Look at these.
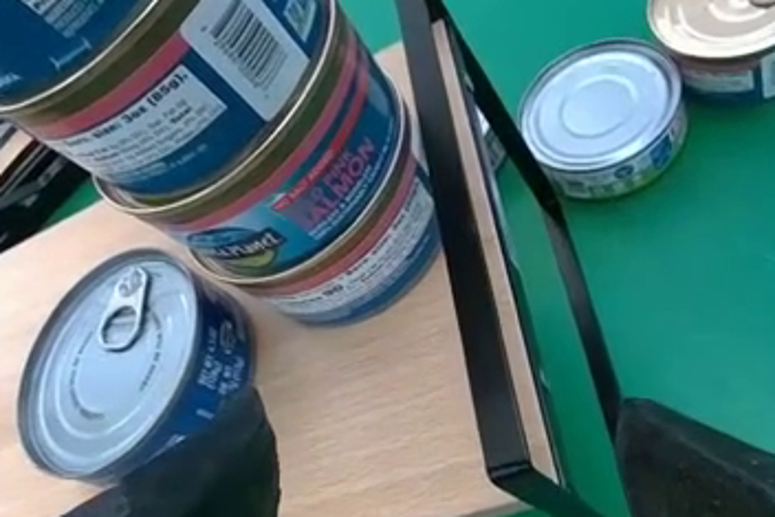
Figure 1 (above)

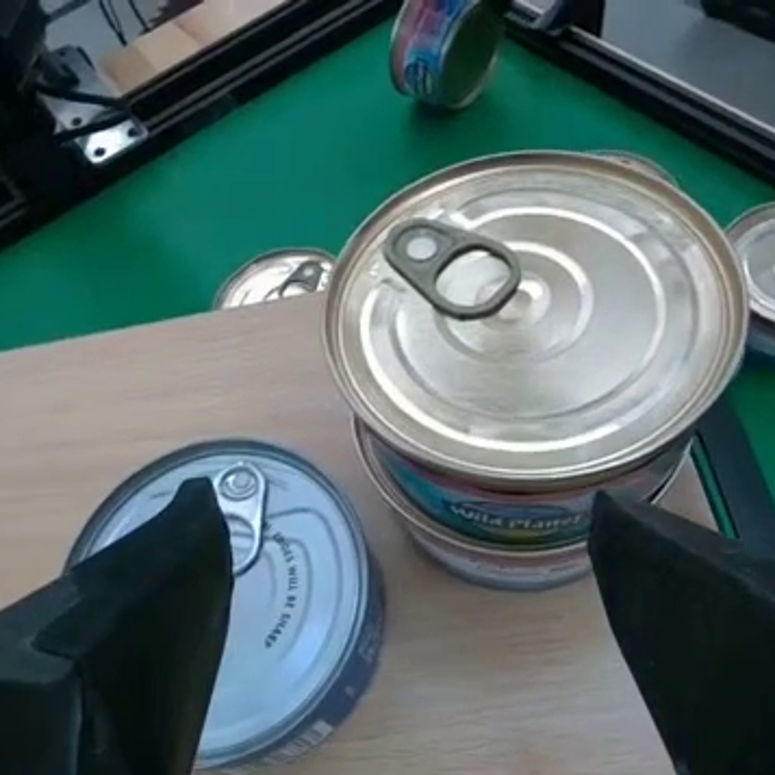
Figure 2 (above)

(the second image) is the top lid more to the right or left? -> right
